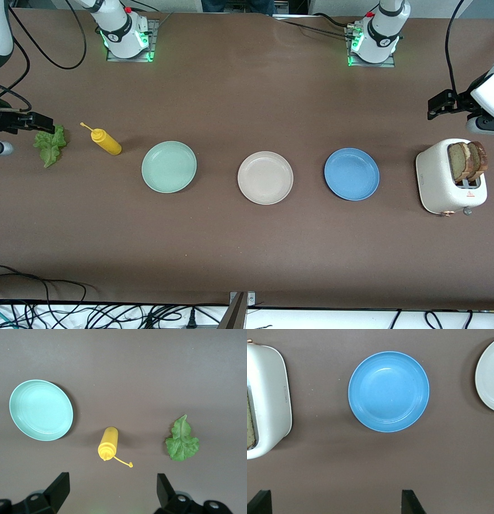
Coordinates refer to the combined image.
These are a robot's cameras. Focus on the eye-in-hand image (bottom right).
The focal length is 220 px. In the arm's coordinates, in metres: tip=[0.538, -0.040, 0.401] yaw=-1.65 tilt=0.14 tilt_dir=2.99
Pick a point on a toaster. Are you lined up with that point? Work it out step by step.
Toaster: at (272, 386)
Spot straight below the gripper: (348, 400)
Offset right in the image ≈ -0.150 m
Offset up in the image ≈ 0.048 m
Image right, in the arm's axes = (cos(yaw), sin(yaw)) = (cos(-1.65), sin(-1.65)) = (-0.079, -0.997)
Image up, in the arm's axes = (-sin(yaw), cos(yaw)) = (0.997, -0.079)
Move = offset right × image right + offset up × image up = -0.150 × (-0.079, -0.997) + 0.048 × (0.997, -0.079) = (0.060, 0.146) m
Goal = tip + move = (0.538, -0.040) + (0.060, 0.146) = (0.598, 0.106) m
Length of the move = √(0.060² + 0.146²) = 0.158 m
Lined up (within 0.02 m)? 0.158 ≥ 0.02, so no
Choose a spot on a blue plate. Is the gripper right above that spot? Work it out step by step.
Blue plate: at (388, 390)
Spot straight below the gripper: (348, 400)
Offset right in the image ≈ 0.102 m
Offset up in the image ≈ 0.019 m
Image right, in the arm's axes = (cos(yaw), sin(yaw)) = (cos(-1.65), sin(-1.65)) = (-0.079, -0.997)
Image up, in the arm's axes = (-sin(yaw), cos(yaw)) = (0.997, -0.079)
Move = offset right × image right + offset up × image up = 0.102 × (-0.079, -0.997) + 0.019 × (0.997, -0.079) = (0.011, -0.103) m
Goal = tip + move = (0.538, -0.040) + (0.011, -0.103) = (0.549, -0.143) m
Length of the move = √(0.011² + (-0.103)²) = 0.104 m
Lined up (within 0.02 m)? 0.104 ≥ 0.02, so no
